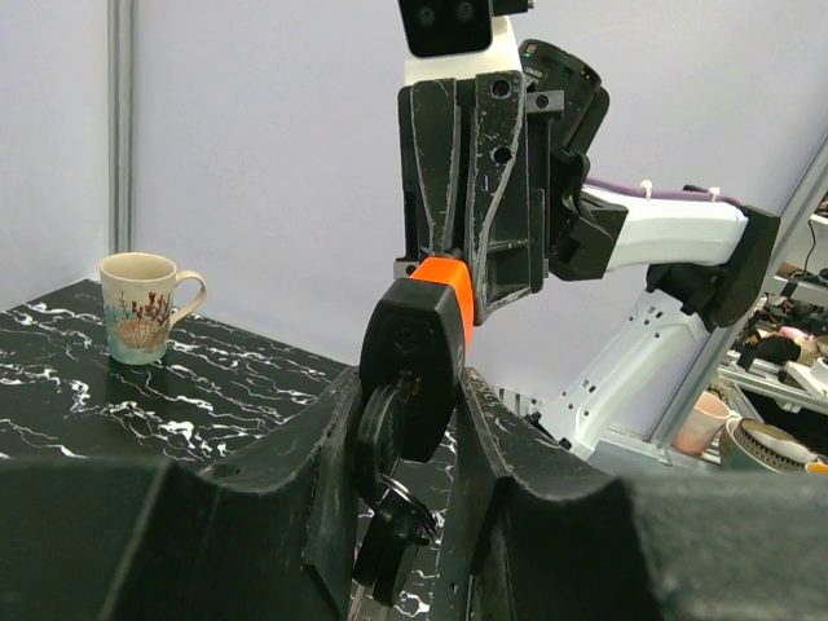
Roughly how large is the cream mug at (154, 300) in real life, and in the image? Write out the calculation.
Physical size ≈ 14.8 cm
Edge pixels: (149, 253), (161, 356)
Size in the image = sqrt((161 - 149)^2 + (356 - 253)^2) = 104 px
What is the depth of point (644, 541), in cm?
3.2
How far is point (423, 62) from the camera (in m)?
0.247
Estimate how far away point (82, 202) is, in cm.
82.1
